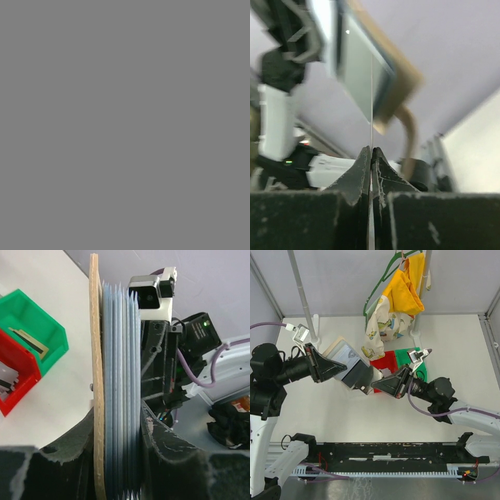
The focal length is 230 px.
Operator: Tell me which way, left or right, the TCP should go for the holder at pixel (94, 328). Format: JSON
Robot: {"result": "left"}
